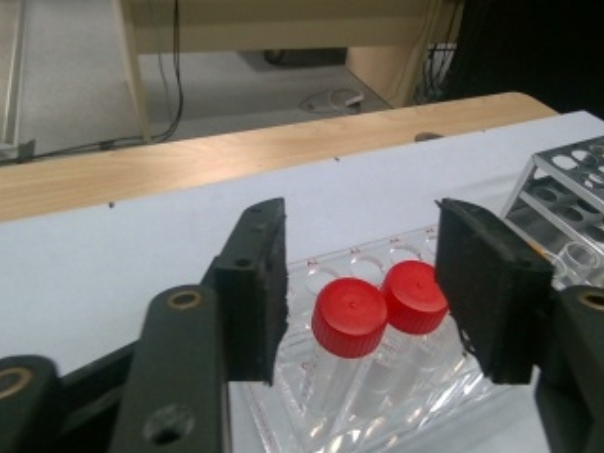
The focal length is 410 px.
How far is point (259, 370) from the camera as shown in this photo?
0.081 metres

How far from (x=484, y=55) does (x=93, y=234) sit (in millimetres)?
1421

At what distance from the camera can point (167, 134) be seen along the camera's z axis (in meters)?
1.624

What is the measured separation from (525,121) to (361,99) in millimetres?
1574

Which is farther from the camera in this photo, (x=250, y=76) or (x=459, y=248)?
(x=250, y=76)

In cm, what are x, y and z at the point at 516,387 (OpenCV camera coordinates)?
(12.8, 9.6, 23.7)

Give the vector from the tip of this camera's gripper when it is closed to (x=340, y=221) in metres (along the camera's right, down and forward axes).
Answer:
(0.016, -0.006, 0.219)

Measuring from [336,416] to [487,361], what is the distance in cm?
8.6

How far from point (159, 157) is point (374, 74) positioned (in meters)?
1.865

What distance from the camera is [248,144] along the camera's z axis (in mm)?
436

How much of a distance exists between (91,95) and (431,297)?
208.4 cm

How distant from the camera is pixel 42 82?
6.219ft

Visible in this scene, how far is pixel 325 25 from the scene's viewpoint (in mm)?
1564

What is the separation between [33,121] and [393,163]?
173.4 cm

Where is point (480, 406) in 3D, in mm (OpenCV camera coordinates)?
(101, 103, 227)

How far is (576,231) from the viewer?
0.282 m

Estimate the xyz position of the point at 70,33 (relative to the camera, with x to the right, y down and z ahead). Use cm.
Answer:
(-130.1, -109.2, 235.5)

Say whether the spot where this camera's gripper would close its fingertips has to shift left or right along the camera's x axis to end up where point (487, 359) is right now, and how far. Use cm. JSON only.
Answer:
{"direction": "right", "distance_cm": 2.1}

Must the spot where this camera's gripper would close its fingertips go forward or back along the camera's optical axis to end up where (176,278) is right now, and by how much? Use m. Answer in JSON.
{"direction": "forward", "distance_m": 0.162}

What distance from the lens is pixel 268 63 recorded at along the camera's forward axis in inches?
89.65

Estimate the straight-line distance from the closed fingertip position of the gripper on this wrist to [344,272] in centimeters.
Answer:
8.9

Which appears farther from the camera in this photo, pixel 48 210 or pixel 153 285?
pixel 48 210

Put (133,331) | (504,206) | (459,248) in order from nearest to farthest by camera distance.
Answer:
(459,248) → (133,331) → (504,206)

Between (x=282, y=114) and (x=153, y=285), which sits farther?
(x=282, y=114)

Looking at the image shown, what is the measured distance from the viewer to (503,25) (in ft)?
4.139

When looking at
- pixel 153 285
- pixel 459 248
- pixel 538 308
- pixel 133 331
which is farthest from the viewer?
pixel 153 285

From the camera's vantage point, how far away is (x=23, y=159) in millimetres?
1463
